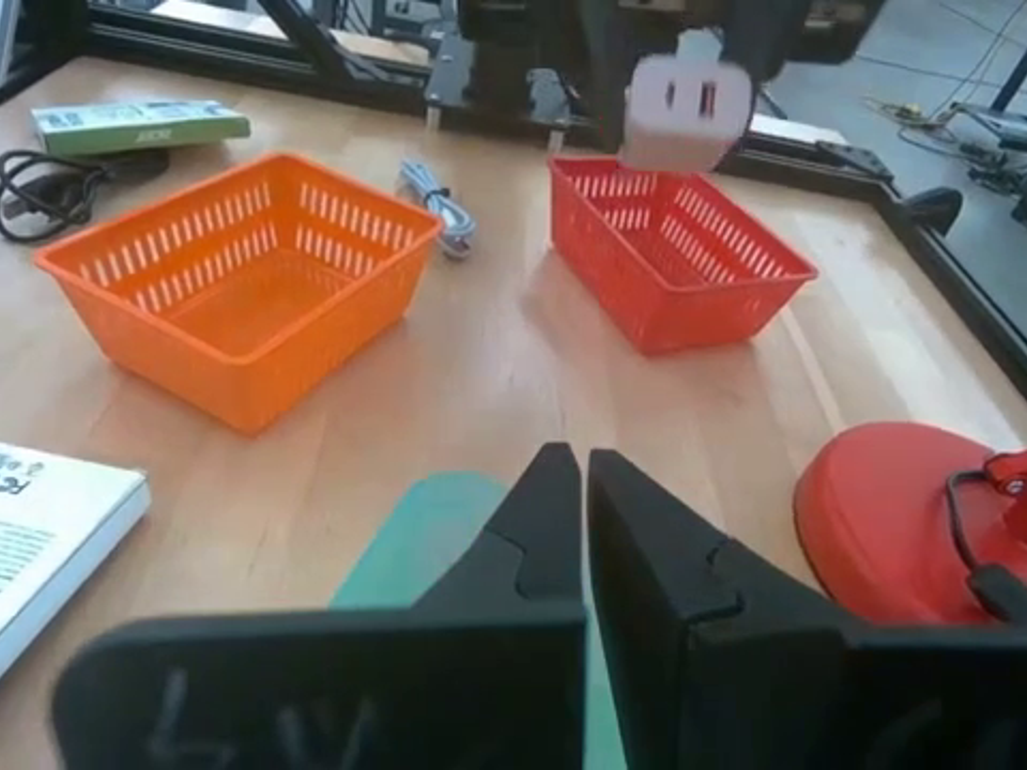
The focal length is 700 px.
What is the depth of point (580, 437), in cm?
34.9
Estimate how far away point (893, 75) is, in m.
4.08
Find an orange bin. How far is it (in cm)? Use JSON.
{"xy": [234, 287], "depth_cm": 37.9}
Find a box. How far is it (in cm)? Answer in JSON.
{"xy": [90, 129], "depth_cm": 41.3}
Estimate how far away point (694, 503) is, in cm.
33.1
